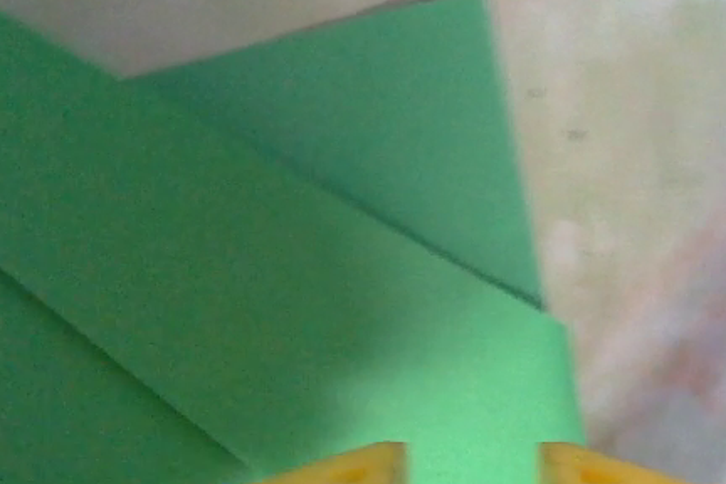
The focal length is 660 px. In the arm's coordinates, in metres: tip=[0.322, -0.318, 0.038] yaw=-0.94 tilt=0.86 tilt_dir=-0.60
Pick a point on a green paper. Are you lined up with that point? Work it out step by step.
Green paper: at (293, 326)
Where the gripper would land if lowered straight down: (374, 382)
Offset right in the image ≈ -0.014 m
Offset up in the image ≈ 0.014 m
Image right, in the arm's axes = (cos(yaw), sin(yaw)) = (cos(-0.94), sin(-0.94)) = (0.590, -0.808)
Image up, in the arm's axes = (-sin(yaw), cos(yaw)) = (0.808, 0.590)
Move = offset right × image right + offset up × image up = -0.014 × (0.590, -0.808) + 0.014 × (0.808, 0.590) = (0.003, 0.020) m
Goal = tip + move = (0.322, -0.318) + (0.003, 0.020) = (0.325, -0.298) m
Length of the move = √(0.003² + 0.020²) = 0.02022 m
Lined up (within 0.02 m)? 0.02022 ≥ 0.02, so no
